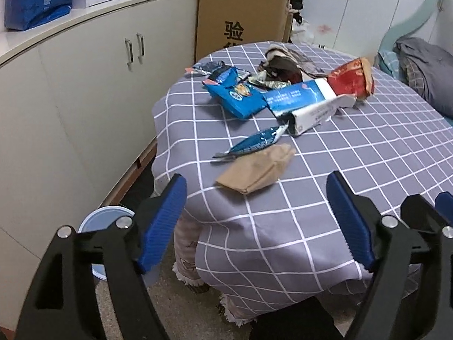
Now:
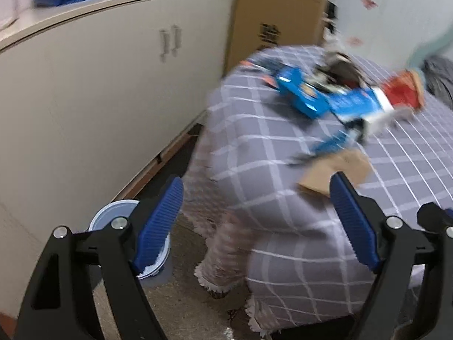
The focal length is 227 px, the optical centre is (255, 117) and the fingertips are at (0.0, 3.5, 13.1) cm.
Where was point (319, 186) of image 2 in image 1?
[232, 181]
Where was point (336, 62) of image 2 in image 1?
[273, 58]
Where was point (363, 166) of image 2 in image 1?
[288, 159]
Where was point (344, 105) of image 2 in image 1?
[281, 100]
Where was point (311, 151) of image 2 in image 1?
[232, 148]
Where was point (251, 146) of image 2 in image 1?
[181, 149]
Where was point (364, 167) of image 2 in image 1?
[289, 160]
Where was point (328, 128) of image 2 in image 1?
[259, 125]
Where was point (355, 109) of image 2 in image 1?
[291, 103]
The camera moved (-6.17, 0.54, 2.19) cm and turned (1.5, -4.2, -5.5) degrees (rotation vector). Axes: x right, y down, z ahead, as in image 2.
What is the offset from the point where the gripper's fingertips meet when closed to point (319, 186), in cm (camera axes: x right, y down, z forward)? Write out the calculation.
In image 1: (232, 181)
Lens distortion: small
Corrected for the turn = (232, 181) rotated by (-1.5, 4.2, 5.5) degrees = (242, 185)
Disparity in x = 242 - 319 = -77 px
Pixels from centre = 242 - 255 = -13 px
Depth = (focal length * move right - pixels from centre * move ahead) / disparity = (227 * (-6.17) - (-13) * 2.19) / (-77) = (-1400.59 - (-28.47)) / (-77) = -1372.12 / (-77) = 17.8 cm
Right of the camera ~ 5.4 cm
Down from the camera ~ 5.7 cm
From the fingertips = (right, down, depth) - fingertips = (5.4, 5.7, 17.8) - (0.0, 3.5, 13.1) = (5.4, 2.2, 4.7) cm
Between the fingers? no
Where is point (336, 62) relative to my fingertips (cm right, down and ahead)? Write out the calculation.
In image 1: (273, 58)
Lens distortion: too large to triangulate
Estimated depth ~ 33.4 cm
Right of the camera ~ 12.9 cm
Down from the camera ~ -8.6 cm
From the fingertips = (right, down, depth) - fingertips = (12.9, -8.6, 33.4) - (0.0, 3.5, 13.1) = (12.9, -12.1, 20.3) cm
Between the fingers? no
